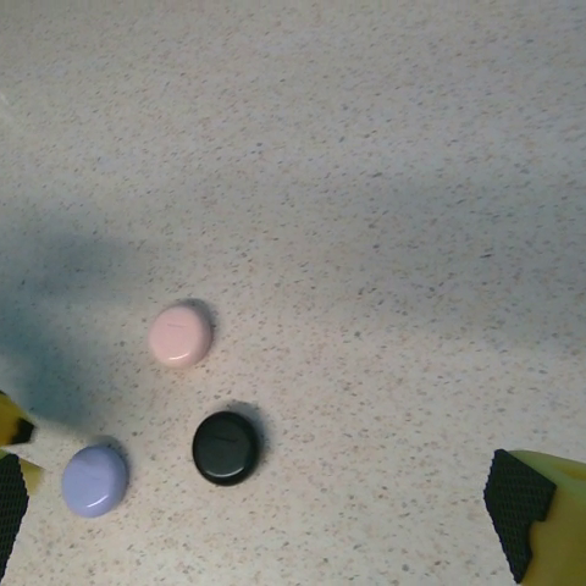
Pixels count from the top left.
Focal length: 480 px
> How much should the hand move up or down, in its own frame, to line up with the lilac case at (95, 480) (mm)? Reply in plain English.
The gripper's vertical error to the lilac case at (95, 480), expressed in its own frame, is 193 mm down.
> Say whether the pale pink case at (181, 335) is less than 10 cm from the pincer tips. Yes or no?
No.
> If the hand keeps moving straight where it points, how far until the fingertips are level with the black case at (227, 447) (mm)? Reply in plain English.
Along the tool axis, the black case at (227, 447) sits beyond the tool tip by 172 mm.
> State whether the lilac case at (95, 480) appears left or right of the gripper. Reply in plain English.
Horizontally, the lilac case at (95, 480) is offset from the gripper to the left.
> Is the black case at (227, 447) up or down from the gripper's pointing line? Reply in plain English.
In the gripper's frame, pointing straight at the black case at (227, 447) requires the gripper to move down.
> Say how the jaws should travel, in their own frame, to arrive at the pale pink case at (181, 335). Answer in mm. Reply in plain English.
Measured from the fingertips in the gripper's own frame, the pale pink case at (181, 335) lies 51 mm to the left, 110 mm down and 238 mm forward.
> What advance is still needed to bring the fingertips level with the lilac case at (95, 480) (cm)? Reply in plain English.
The axial distance from the jaws to the lilac case at (95, 480) is 17.7 cm.
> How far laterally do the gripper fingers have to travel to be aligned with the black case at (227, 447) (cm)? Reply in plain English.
The left/right displacement of the black case at (227, 447) relative to the tool tip is 1.5 cm to the left.
